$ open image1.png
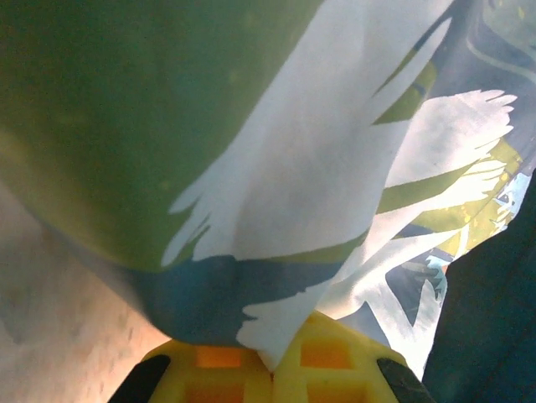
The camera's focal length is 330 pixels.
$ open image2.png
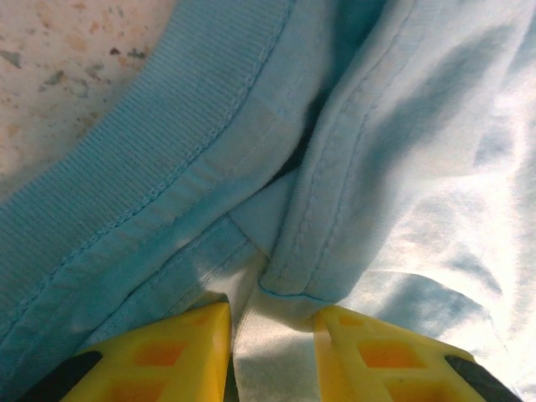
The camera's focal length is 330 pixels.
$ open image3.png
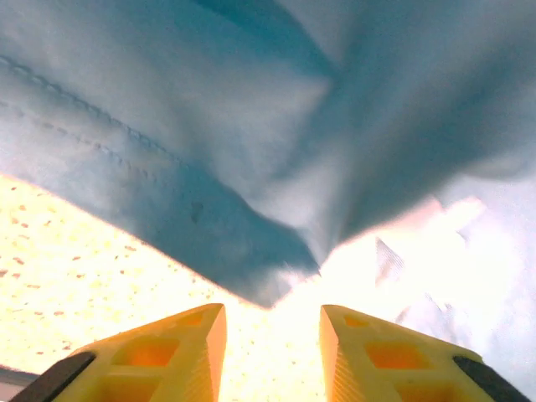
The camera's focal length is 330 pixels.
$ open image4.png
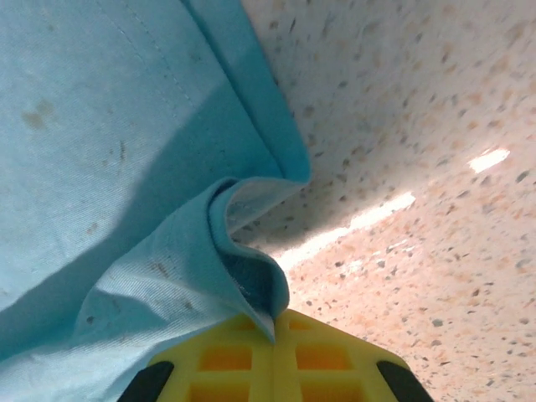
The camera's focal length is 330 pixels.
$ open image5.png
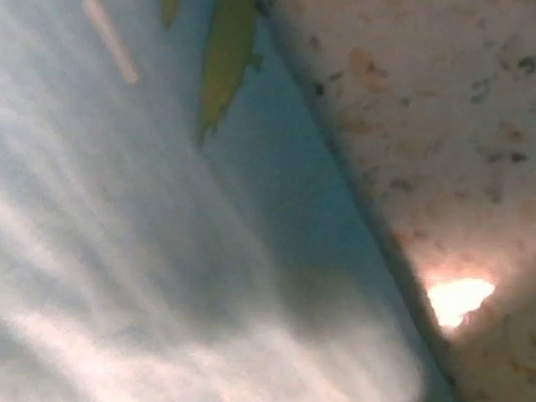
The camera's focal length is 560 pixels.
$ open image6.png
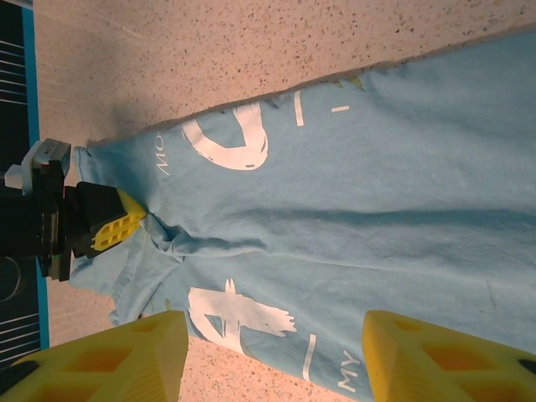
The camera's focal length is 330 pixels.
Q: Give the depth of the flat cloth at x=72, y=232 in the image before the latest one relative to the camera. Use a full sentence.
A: The distance from the camera to the flat cloth at x=72, y=232 in the image before the latest one comes out to 4.2in.
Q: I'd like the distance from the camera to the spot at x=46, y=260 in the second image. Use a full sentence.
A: The depth of the spot at x=46, y=260 in the second image is 2.5in.
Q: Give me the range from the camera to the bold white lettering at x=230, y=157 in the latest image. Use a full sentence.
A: From where the picture was taken, the bold white lettering at x=230, y=157 in the latest image is about 11.0in away.
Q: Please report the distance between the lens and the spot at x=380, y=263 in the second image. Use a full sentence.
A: Measured from the camera, the spot at x=380, y=263 in the second image is 3.9in away.
